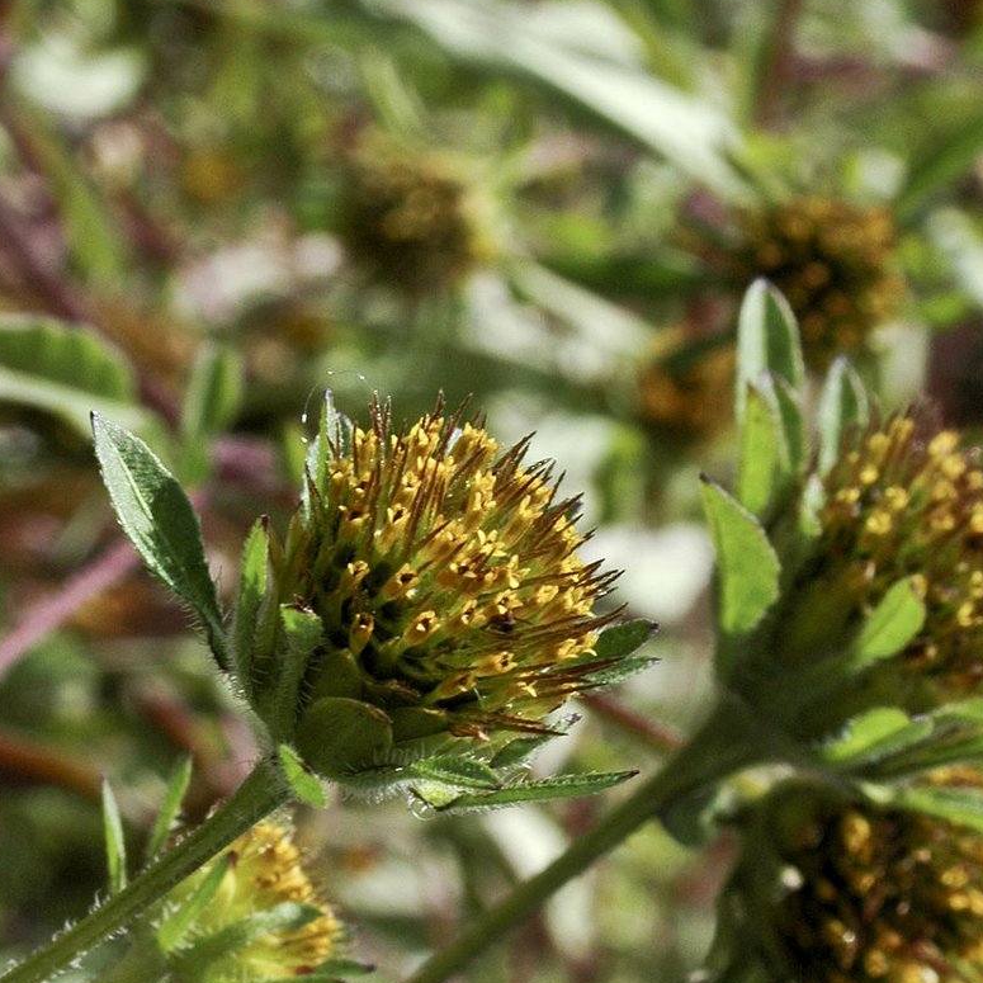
| the surface at column 581, row 579 camera distance | 115 millimeters |
| the disc floret @ column 442, row 581 depth (from camera) | 113 millimeters |
| the surface at column 813, row 803 distance from lens | 144 millimeters |
| depth at the surface at column 833, row 924 | 140 millimeters |
| the disc floret @ column 442, row 581 to the surface at column 833, row 924 dist | 39 millimeters |
| estimated 3D distance, the surface at column 581, row 579 to the surface at column 978, row 653 | 31 millimeters |
